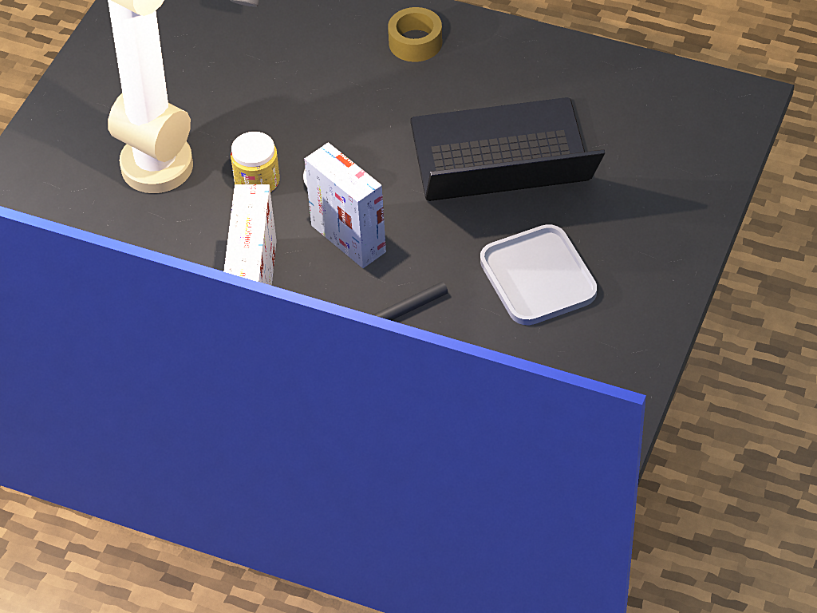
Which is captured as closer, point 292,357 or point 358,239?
point 292,357

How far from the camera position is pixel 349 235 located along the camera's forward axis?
3.925 m

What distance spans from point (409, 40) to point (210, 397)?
890 millimetres

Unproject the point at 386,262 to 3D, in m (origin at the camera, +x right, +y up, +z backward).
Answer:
(-0.041, 0.082, -3.967)

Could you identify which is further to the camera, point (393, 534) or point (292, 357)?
point (393, 534)

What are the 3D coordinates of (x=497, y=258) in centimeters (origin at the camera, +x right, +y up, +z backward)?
(16.7, 9.0, -396.1)

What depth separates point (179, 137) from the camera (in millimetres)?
4045

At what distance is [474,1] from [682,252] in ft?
5.139

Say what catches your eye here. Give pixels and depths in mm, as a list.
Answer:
- jar (254,160): 4008 mm

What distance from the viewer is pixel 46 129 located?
13.825 feet

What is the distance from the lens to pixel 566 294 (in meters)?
3.900

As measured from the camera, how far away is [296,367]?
3.678 metres

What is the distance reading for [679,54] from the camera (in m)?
5.188

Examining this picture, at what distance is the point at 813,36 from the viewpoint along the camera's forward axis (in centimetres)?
521.2

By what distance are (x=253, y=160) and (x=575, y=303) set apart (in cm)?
67.4

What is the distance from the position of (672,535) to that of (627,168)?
77.6 cm

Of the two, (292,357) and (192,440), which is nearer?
(292,357)

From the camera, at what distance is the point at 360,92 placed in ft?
13.943
